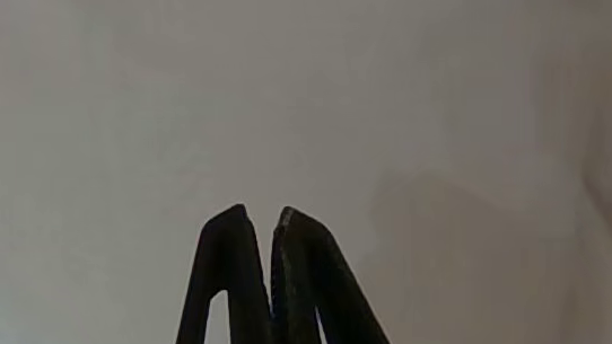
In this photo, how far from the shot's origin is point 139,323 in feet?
0.90

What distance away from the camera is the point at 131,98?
0.23 m

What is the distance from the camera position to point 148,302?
262 millimetres

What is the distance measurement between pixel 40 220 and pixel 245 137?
0.273 feet

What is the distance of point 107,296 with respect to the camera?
0.27 m

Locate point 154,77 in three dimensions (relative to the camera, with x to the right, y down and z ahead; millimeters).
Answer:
(-47, -29, 227)

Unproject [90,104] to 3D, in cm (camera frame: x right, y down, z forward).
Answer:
(-6.9, -2.2, 23.3)

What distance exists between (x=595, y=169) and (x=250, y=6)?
0.14 metres

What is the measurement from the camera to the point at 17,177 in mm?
248

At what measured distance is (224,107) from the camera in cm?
22.9

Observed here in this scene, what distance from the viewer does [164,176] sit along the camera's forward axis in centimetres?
23.4

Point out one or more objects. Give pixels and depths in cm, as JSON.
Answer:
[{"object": "creased duvet", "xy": [169, 58], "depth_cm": 22.6}]

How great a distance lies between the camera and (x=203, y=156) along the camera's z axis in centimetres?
23.2
